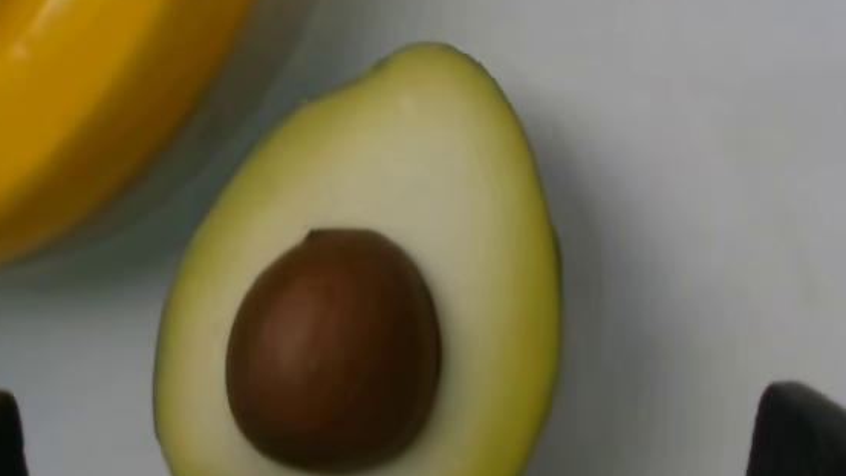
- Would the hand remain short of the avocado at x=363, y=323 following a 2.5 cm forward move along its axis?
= no
